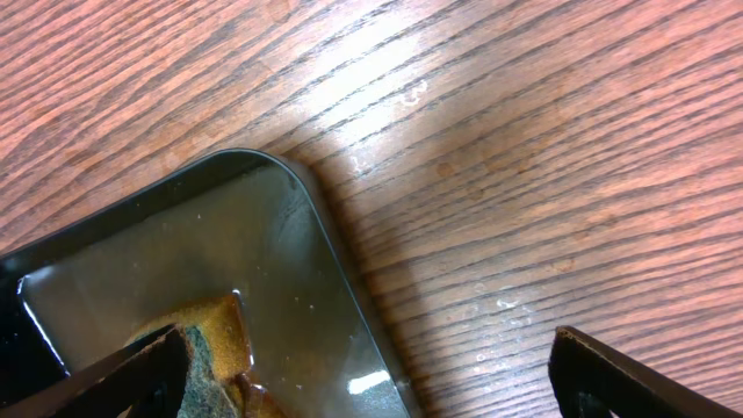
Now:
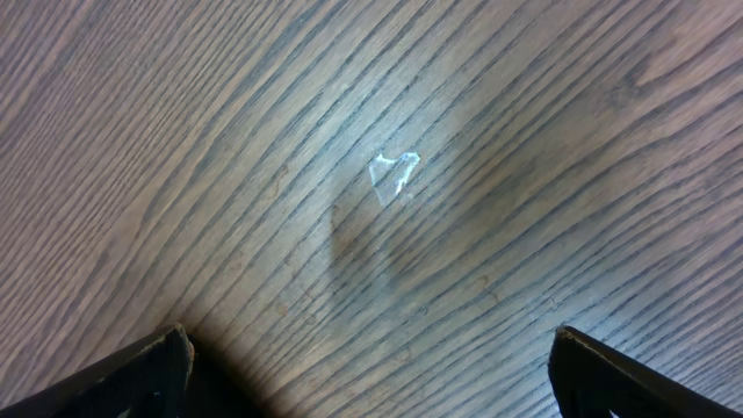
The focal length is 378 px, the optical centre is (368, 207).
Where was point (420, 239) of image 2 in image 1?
[650, 144]
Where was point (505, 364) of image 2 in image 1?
[665, 306]
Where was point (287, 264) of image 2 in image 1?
[477, 119]
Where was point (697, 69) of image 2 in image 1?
out of view
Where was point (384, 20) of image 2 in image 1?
out of view
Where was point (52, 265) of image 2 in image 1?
[145, 15]
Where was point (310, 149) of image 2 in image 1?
out of view
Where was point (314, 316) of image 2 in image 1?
[480, 191]
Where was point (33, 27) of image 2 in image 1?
out of view
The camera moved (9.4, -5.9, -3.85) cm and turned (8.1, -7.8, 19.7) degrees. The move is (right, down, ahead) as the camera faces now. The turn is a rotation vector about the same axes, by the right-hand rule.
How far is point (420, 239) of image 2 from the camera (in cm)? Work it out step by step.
In image 1: (650, 144)
Lens distortion: small
With the camera's turn undone = (650, 144) rotated by (-8.1, 7.8, -19.7) degrees = (694, 86)
Parallax in x = 694 - 420 = 274 px
Pixels from centre = 694 - 368 = 326 px
Depth = (focal length * move right - pixels from centre * move ahead) / parallax = (378 * 9.4 - 326 * (-3.85)) / 274 = (3553.2 - (-1255.1)) / 274 = 4808.3 / 274 = 17.5 cm
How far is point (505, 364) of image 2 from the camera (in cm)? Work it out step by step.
In image 1: (665, 306)
Lens distortion: small
With the camera's turn undone = (665, 306) rotated by (-8.1, 7.8, -19.7) degrees = (800, 246)
Parallax in x = 800 - 505 = 295 px
Pixels from centre = 800 - 368 = 432 px
Depth = (focal length * move right - pixels from centre * move ahead) / parallax = (378 * 9.4 - 432 * (-3.85)) / 295 = (3553.2 - (-1663.2)) / 295 = 5216.4 / 295 = 17.7 cm
